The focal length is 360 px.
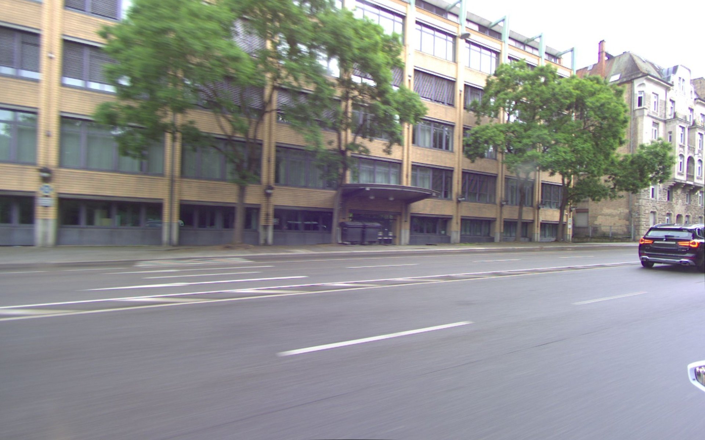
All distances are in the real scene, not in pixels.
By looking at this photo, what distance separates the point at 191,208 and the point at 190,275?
70.4ft

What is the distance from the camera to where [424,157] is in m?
31.8

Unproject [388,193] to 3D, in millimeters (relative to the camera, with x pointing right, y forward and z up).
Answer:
(2604, 28326, 2244)

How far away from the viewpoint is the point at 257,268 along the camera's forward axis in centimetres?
1107

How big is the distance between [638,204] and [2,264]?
5262 cm

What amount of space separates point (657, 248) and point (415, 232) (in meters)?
20.1

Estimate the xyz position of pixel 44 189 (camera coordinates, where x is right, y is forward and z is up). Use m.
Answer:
(-16.38, 19.08, 1.70)

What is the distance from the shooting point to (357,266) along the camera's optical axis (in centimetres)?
1194

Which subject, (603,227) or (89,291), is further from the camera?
(603,227)

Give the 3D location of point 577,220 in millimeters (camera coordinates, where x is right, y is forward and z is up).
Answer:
(28893, 46921, 202)

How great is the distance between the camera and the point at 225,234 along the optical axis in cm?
2401

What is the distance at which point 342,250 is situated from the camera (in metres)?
19.2

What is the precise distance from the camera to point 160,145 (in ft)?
73.6

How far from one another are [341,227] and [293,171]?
6623mm

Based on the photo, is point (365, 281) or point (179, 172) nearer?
point (365, 281)

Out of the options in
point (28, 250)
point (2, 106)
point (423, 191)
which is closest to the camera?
point (28, 250)

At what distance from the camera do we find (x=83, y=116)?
2013 cm

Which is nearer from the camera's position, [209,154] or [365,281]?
[365,281]

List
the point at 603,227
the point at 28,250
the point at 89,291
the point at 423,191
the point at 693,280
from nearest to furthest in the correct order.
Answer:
the point at 89,291, the point at 693,280, the point at 28,250, the point at 423,191, the point at 603,227

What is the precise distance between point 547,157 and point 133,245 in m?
27.3

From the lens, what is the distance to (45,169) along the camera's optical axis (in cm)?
1873

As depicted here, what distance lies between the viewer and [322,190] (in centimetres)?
2714

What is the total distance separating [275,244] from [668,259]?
17493 mm
